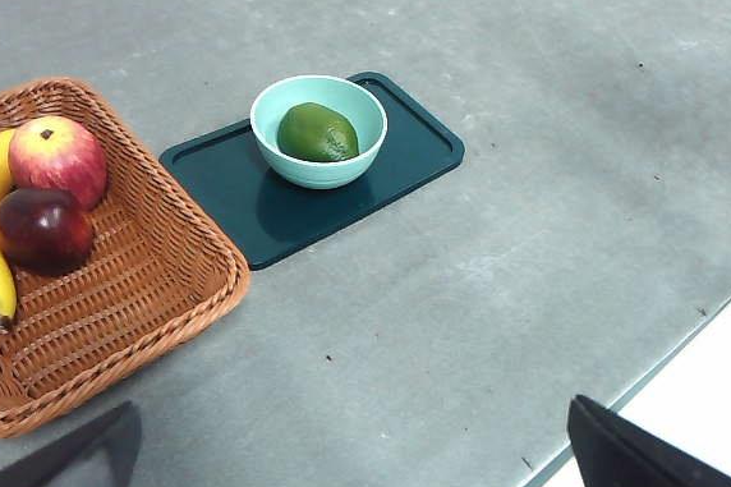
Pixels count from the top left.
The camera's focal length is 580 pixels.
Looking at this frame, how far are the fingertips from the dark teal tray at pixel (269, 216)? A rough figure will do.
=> Approximately 406 millimetres.
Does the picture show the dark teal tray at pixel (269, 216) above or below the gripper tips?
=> Above.
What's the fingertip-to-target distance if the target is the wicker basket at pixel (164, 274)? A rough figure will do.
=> Approximately 371 millimetres.
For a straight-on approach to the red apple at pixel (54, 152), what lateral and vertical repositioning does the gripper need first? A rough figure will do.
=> 228 millimetres to the left, 4 millimetres up.
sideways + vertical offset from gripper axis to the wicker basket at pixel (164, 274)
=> 154 millimetres to the left, 89 millimetres down.
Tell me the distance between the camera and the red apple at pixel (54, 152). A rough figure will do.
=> Approximately 437 millimetres.
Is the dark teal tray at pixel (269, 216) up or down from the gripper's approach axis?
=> Down.
